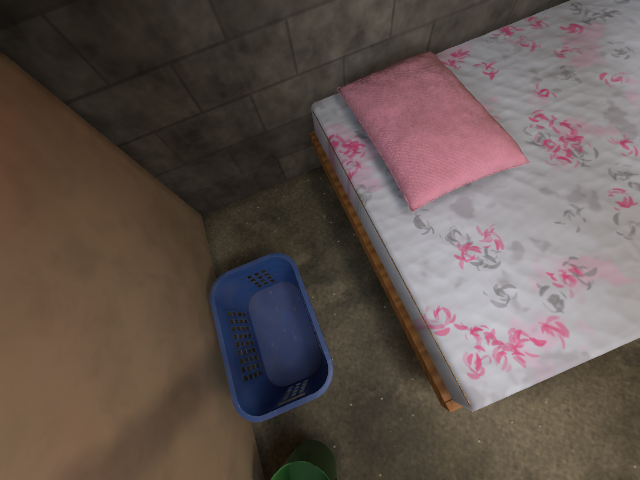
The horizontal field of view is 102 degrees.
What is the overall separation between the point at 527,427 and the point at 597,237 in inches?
30.78

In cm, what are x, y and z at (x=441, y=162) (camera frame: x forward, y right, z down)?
(82.5, 38.3, -24.4)

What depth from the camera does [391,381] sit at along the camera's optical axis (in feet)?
3.750

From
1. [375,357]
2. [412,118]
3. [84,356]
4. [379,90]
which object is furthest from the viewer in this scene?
[375,357]

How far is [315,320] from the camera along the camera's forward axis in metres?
1.012

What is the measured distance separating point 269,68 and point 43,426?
1.130m

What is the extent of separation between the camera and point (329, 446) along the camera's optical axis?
108.6 cm

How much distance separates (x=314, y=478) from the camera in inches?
41.41

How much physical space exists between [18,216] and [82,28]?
53.4 cm

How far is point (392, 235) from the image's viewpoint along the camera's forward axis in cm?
88.7

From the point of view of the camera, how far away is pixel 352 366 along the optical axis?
118.2 centimetres

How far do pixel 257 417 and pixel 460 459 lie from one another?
0.810m

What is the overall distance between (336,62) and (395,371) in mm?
1324

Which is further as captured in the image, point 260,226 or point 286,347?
point 260,226

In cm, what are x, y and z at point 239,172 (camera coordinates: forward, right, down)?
(137.8, -42.4, -35.6)

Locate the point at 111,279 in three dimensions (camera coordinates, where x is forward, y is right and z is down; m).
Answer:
(0.727, -0.580, 0.110)

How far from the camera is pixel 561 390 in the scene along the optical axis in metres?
1.060

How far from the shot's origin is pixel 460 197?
0.907 m

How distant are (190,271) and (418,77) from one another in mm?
1203

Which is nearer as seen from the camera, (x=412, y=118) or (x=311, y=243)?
(x=412, y=118)

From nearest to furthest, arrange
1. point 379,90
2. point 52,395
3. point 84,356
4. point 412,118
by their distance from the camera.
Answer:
point 52,395 → point 84,356 → point 412,118 → point 379,90

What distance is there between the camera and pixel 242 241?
1.473m

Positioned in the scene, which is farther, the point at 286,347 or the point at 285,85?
the point at 286,347
